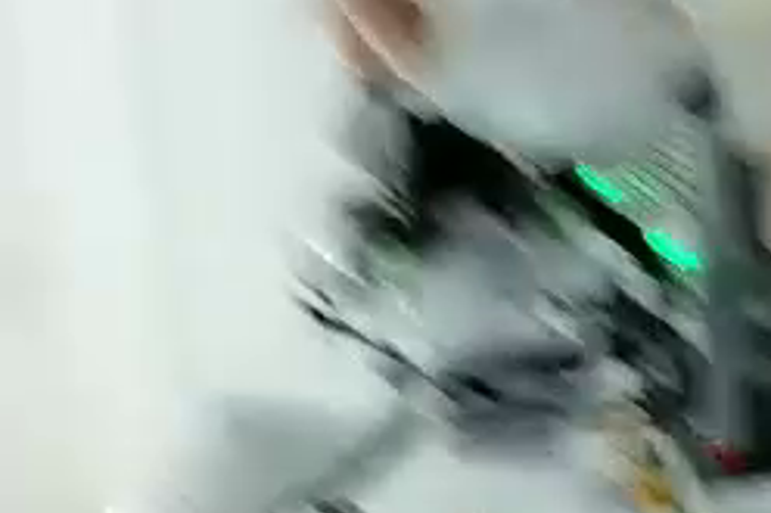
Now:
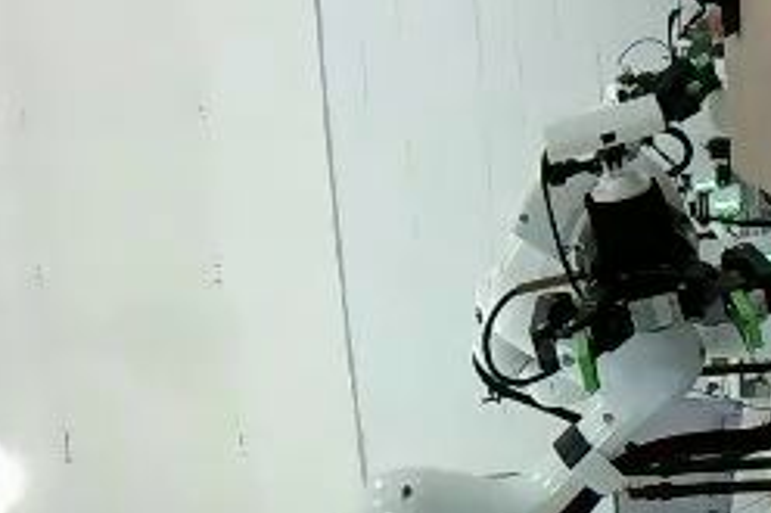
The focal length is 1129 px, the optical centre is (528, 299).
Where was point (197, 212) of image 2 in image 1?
[26, 162]
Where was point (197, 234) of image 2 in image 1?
[27, 184]
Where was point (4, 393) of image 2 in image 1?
out of view
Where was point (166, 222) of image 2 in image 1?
out of view
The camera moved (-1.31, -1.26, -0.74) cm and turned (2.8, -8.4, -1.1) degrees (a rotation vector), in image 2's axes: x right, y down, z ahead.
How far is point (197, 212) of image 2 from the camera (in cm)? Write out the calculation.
Match in image 1: (26, 162)
Lens distortion: too large to triangulate
Estimated depth ≈ 468.1 cm
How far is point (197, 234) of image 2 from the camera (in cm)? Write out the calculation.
Match in image 1: (27, 184)
Lens distortion: too large to triangulate
Estimated depth ≈ 471.0 cm
